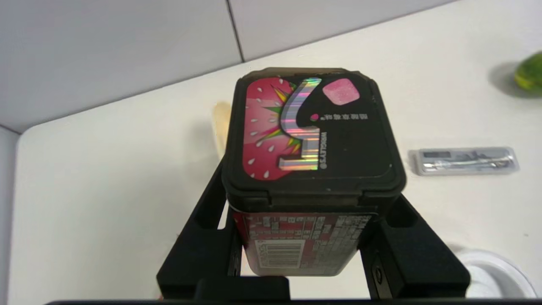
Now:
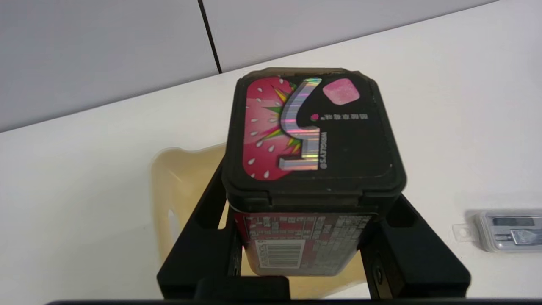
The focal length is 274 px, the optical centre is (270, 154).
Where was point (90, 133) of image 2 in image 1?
[157, 102]
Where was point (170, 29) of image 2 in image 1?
[211, 31]
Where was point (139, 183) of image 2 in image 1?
[190, 133]
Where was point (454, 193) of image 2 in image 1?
[403, 139]
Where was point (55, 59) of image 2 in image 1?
[141, 53]
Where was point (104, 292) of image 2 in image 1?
[173, 198]
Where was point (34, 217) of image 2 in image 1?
[126, 155]
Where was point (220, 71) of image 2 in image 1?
[243, 60]
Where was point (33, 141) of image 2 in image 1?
[121, 108]
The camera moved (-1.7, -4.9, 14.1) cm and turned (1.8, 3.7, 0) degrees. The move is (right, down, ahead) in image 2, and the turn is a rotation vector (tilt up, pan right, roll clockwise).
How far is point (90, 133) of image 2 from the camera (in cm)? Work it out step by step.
In image 1: (157, 102)
Lens distortion: small
Corrected for the turn = (157, 102) rotated by (-1.8, -3.7, 0) degrees = (136, 109)
Disparity in x = 136 - 90 = 46 px
Pixels from centre = 136 - 270 = -134 px
Depth = (focal length · move right - pixels from centre · move ahead) / disparity = (274 · (-1.7) - (-134) · 14.1) / 46 = (-465.8 - (-1889.4)) / 46 = 1423.6 / 46 = 30.9 cm
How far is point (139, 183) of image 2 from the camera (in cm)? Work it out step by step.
In image 1: (190, 133)
Lens distortion: small
Corrected for the turn = (190, 133) rotated by (-1.8, -3.7, 0) degrees = (171, 141)
Disparity in y = 141 - 183 = -42 px
Pixels from centre = 141 - 154 = -13 px
Depth = (focal length · move down - pixels from centre · move ahead) / disparity = (274 · (-4.9) - (-13) · 14.1) / (-42) = (-1342.6 - (-183.3)) / (-42) = -1159.3 / (-42) = 27.6 cm
